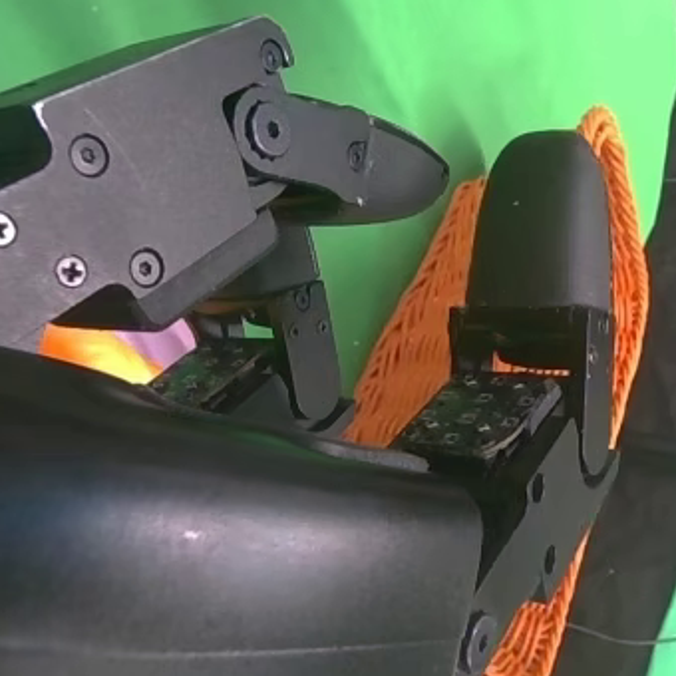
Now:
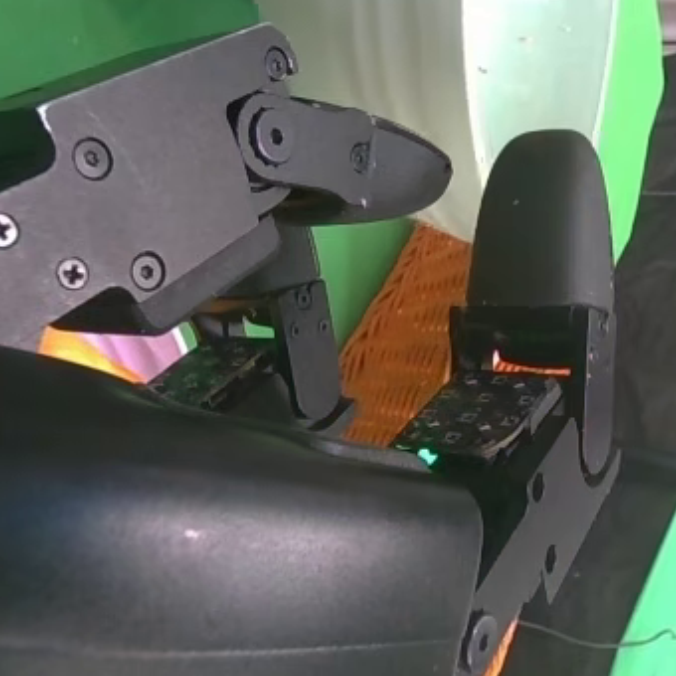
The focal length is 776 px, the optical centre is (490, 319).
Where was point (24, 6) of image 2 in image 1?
out of view
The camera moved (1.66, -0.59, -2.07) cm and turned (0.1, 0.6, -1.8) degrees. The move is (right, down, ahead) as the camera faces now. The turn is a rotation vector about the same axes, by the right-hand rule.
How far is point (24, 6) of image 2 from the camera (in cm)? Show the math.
Match in image 1: out of view, so can't triangulate
Depth by eye: about 23.3 cm
